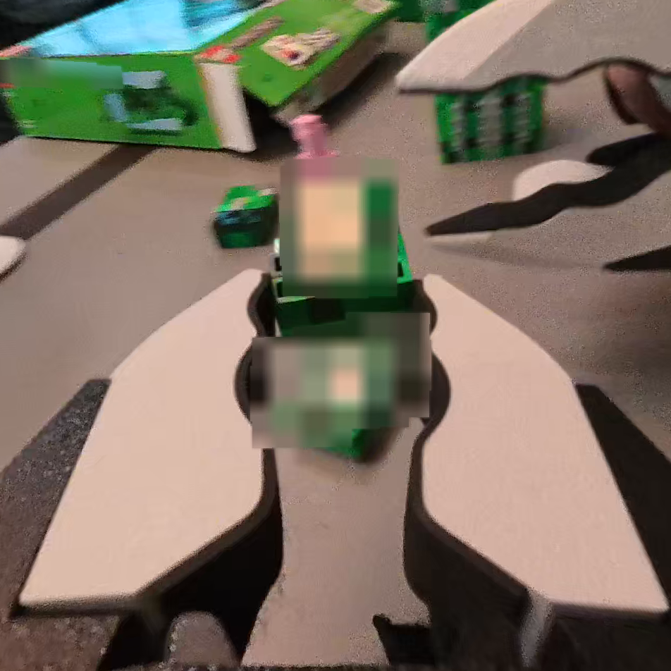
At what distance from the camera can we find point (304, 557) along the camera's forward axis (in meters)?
0.193

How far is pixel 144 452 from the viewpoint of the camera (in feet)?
0.265

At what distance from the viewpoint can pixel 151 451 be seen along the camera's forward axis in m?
0.081

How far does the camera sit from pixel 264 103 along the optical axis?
434 mm

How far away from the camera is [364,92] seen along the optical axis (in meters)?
0.502

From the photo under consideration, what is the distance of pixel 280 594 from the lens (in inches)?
7.26

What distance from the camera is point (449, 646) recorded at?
16.2 centimetres
